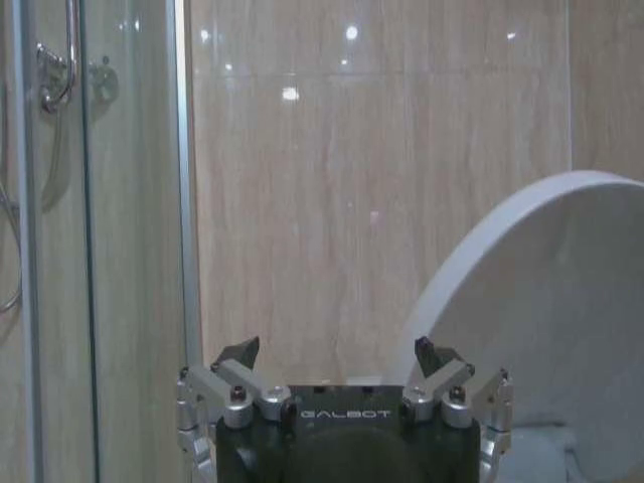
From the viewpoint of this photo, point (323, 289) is 0.91 m away.
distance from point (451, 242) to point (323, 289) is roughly 0.37 m
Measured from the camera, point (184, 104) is 0.87 m away.
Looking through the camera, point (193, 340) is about 0.90 m away.
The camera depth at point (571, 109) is 0.94 m.
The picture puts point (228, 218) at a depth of 0.92 m.
